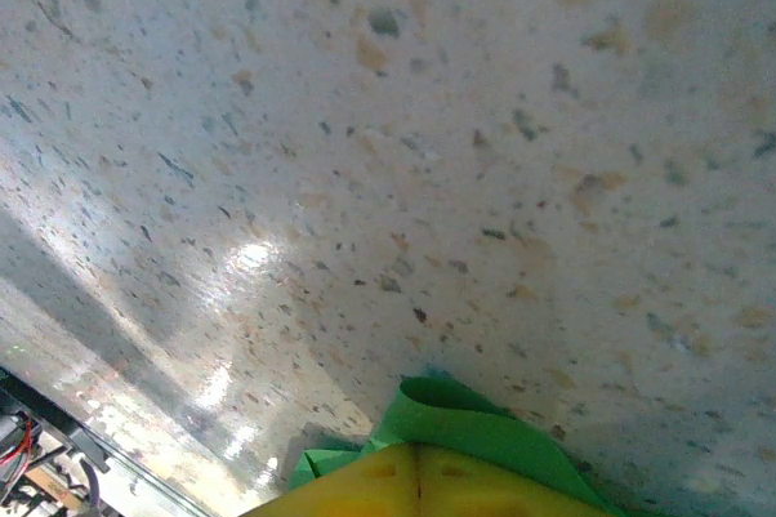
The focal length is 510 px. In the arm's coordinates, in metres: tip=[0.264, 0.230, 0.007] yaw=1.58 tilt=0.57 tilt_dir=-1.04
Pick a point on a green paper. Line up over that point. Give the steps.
Green paper: at (433, 411)
Spot straight below the gripper: (426, 461)
Gap right in the picture: about 0.003 m
Gap up in the picture: about 0.022 m
Picture right, in the arm's axes = (cos(yaw), sin(yaw)) = (cos(1.58), sin(1.58)) = (-0.009, 1.000)
Picture up, in the arm's axes = (-sin(yaw), cos(yaw)) = (-1.000, -0.009)
Move = gap right * picture right + gap up * picture up = 0.003 * (-0.009, 1.000) + 0.022 * (-1.000, -0.009) = (-0.022, 0.003) m
Goal = tip + move = (0.264, 0.230) + (-0.022, 0.003) = (0.242, 0.233) m
Length of the move = sqrt((-0.022)^2 + 0.003^2) = 0.022 m
Lined up before the move (within 0.02 m)? 0.022 >= 0.02, so no
